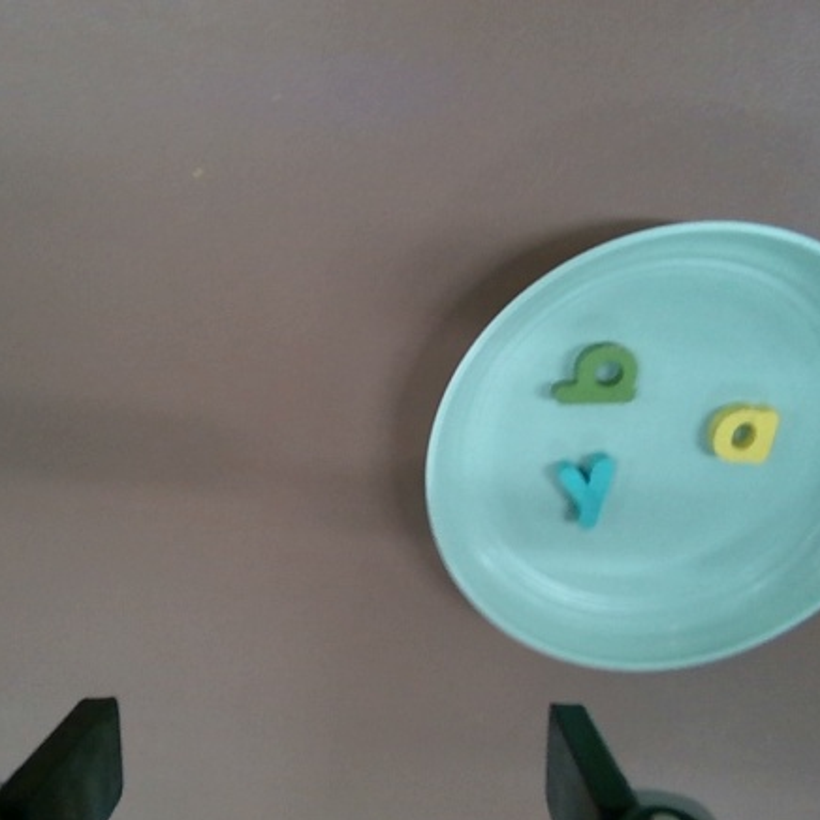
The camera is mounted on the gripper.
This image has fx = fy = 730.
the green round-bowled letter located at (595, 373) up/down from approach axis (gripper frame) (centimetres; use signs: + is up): 8
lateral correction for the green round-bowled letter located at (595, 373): right
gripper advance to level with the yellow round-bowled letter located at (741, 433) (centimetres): 15
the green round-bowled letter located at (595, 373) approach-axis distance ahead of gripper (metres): 0.14
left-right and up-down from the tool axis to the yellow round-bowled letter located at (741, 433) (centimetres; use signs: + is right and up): [16, 5]
